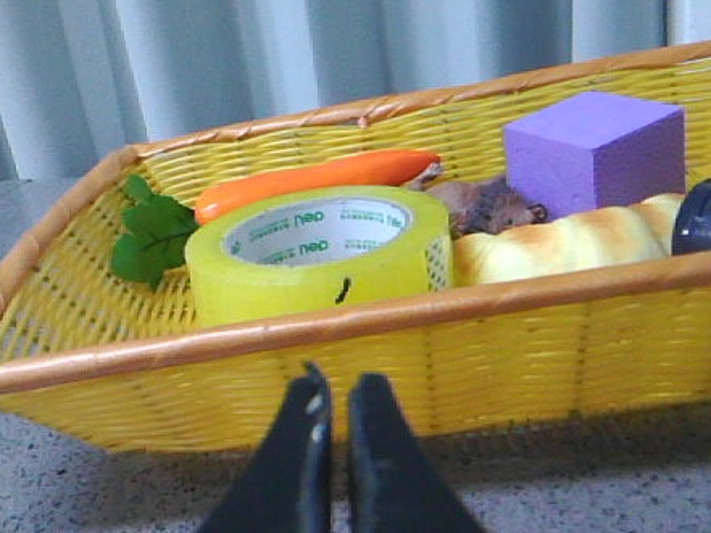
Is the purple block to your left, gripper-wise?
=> no
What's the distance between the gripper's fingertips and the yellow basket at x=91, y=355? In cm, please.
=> 12.8
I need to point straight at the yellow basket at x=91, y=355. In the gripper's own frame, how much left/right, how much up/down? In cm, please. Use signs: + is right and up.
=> [-6.7, -4.5]
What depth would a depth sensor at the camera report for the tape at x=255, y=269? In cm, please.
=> 29.5
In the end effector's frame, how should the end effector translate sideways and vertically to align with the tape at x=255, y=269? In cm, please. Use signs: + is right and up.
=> [-2.6, -5.1]
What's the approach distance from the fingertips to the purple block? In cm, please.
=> 24.3
